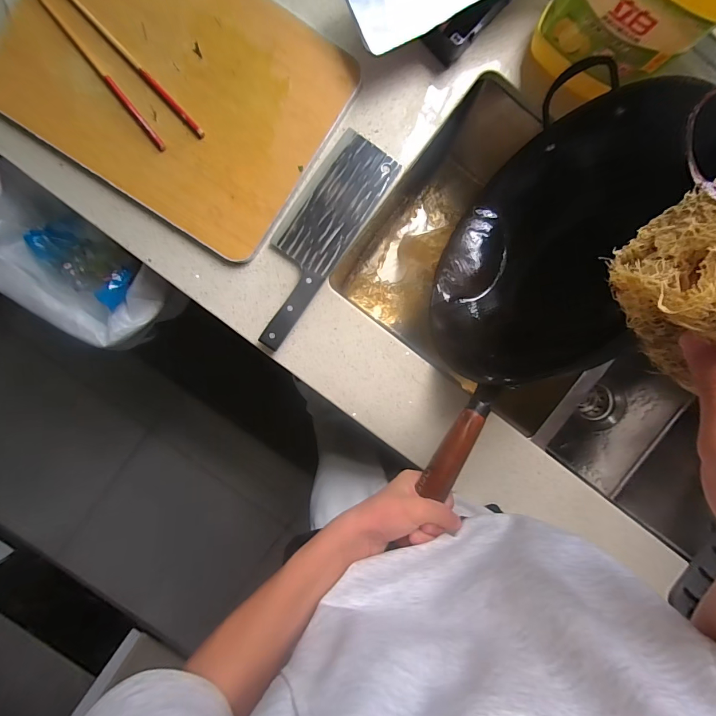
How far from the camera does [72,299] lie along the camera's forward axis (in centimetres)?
54.4

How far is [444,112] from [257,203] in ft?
0.886

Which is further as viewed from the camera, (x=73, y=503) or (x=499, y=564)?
(x=73, y=503)

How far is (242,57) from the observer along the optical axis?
441 mm

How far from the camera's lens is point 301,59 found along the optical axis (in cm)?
43.9

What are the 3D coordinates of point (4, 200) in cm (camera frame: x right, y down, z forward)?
(-51.7, -23.2, 52.8)

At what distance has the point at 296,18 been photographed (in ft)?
1.423

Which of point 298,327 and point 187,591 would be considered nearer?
point 298,327

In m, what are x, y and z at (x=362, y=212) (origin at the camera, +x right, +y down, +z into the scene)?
(0.007, -0.192, 0.468)

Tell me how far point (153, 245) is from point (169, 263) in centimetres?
3.1

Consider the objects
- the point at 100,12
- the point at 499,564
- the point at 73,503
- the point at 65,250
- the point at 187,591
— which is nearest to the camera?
the point at 499,564

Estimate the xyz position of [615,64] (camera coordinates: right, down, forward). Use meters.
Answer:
(0.280, -0.320, 0.382)

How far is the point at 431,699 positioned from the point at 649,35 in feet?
1.959

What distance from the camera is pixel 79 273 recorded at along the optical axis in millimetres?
572

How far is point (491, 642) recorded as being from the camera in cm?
28.1

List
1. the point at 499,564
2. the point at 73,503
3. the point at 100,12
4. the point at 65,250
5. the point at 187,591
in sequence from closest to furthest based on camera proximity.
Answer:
the point at 499,564
the point at 100,12
the point at 65,250
the point at 73,503
the point at 187,591

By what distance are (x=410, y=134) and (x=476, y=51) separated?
13.5 cm

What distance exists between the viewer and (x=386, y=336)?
0.493 meters

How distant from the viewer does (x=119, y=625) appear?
1342mm

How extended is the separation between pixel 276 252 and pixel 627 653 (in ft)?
1.593

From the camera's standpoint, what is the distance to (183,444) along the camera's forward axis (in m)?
1.523

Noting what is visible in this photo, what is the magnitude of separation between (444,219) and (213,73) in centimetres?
43.0

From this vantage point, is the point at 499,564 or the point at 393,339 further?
the point at 393,339
